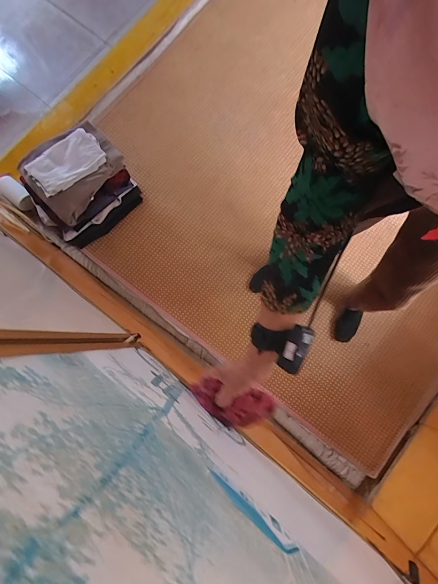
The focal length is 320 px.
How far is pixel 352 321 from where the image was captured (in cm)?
123.3

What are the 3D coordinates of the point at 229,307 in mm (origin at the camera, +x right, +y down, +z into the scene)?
(42, 63, 1271)

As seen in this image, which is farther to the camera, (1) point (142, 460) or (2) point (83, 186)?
(2) point (83, 186)

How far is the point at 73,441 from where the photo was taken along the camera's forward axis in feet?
0.670

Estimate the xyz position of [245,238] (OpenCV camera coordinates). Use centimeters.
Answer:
(11.0, -22.3, 132.0)

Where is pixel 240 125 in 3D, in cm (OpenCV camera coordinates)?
(9.3, -71.8, 137.1)

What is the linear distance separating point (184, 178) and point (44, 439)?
131.2 centimetres

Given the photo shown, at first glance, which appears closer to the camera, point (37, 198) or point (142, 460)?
point (142, 460)

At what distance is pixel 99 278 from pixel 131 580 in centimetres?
121.0

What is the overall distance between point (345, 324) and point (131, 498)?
46.01 inches

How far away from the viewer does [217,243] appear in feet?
4.359

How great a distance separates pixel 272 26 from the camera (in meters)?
1.448

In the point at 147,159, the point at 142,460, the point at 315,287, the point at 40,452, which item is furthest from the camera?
the point at 147,159

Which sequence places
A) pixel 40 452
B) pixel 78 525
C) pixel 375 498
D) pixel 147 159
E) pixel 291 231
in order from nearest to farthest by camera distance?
pixel 78 525, pixel 40 452, pixel 291 231, pixel 375 498, pixel 147 159

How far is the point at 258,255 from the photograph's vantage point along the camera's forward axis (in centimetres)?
129.8

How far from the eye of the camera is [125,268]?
1296 millimetres

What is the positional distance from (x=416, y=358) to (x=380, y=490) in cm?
49.8

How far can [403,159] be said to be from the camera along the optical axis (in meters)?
0.226

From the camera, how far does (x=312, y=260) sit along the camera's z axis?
0.424 metres

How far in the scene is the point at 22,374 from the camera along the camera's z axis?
23.0 cm

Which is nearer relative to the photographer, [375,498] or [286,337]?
[286,337]

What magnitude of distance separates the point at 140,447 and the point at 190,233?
3.756ft

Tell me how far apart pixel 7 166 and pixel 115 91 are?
575 millimetres
